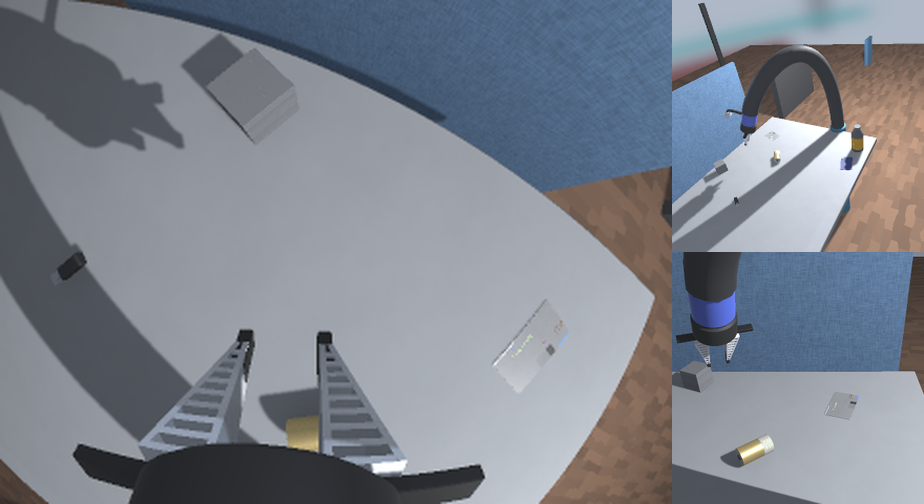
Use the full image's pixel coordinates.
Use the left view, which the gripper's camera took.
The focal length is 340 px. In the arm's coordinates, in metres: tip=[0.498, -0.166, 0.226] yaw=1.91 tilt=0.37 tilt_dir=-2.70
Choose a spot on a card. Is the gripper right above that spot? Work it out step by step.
Card: pixel (531, 349)
Where the gripper would land: (303, 293)
Offset right in the image ≈ 0.229 m
Offset up in the image ≈ -0.057 m
Image right, in the arm's axes = (cos(yaw), sin(yaw)) = (cos(1.91), sin(1.91)) = (-0.333, 0.943)
Image up, in the arm's axes = (-sin(yaw), cos(yaw)) = (-0.943, -0.333)
Move = offset right × image right + offset up × image up = 0.229 × (-0.333, 0.943) + (-0.057) × (-0.943, -0.333) = (-0.023, 0.235) m
New position = tip + move = (0.498, -0.166) + (-0.023, 0.235) = (0.475, 0.069) m
Distance to move = √((-0.023)² + 0.235²) = 0.236 m
Lined up (within 0.02 m)? 0.236 ≥ 0.02, so no
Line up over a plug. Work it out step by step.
Plug: pixel (68, 269)
Where the gripper would land: (303, 293)
Offset right in the image ≈ -0.239 m
Offset up in the image ≈ 0.014 m
Image right, in the arm's axes = (cos(yaw), sin(yaw)) = (cos(1.91), sin(1.91)) = (-0.333, 0.943)
Image up, in the arm's axes = (-sin(yaw), cos(yaw)) = (-0.943, -0.333)
Move = offset right × image right + offset up × image up = -0.239 × (-0.333, 0.943) + 0.014 × (-0.943, -0.333) = (0.066, -0.230) m
New position = tip + move = (0.498, -0.166) + (0.066, -0.230) = (0.564, -0.396) m
Distance to move = √(0.066² + (-0.230)²) = 0.239 m
Lined up to begin with (within 0.02 m)? 0.239 ≥ 0.02, so no
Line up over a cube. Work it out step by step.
Cube: pixel (256, 95)
Where the gripper would land: (303, 293)
Offset right in the image ≈ -0.034 m
Offset up in the image ≈ 0.153 m
Image right, in the arm's axes = (cos(yaw), sin(yaw)) = (cos(1.91), sin(1.91)) = (-0.333, 0.943)
Image up, in the arm's axes = (-sin(yaw), cos(yaw)) = (-0.943, -0.333)
Move = offset right × image right + offset up × image up = -0.034 × (-0.333, 0.943) + 0.153 × (-0.943, -0.333) = (-0.133, -0.083) m
New position = tip + move = (0.498, -0.166) + (-0.133, -0.083) = (0.365, -0.249) m
Distance to move = √((-0.133)² + (-0.083)²) = 0.157 m
Lined up to begin with (within 0.02 m)? 0.157 ≥ 0.02, so no
